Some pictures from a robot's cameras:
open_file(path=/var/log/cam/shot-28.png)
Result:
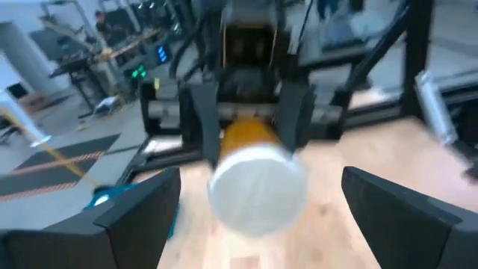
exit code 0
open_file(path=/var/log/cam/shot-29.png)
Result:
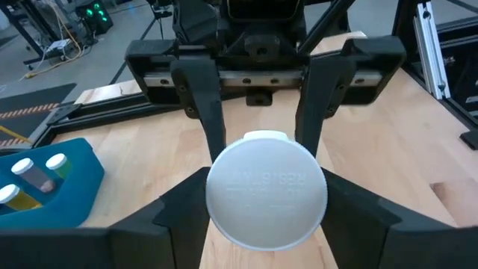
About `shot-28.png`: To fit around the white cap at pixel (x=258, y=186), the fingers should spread 0.045 meters.
